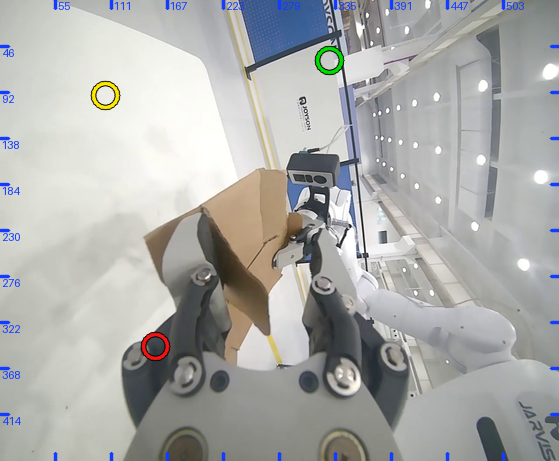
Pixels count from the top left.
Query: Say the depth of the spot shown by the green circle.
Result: 2.3 m
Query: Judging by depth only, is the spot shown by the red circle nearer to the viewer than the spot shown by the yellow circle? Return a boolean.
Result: True
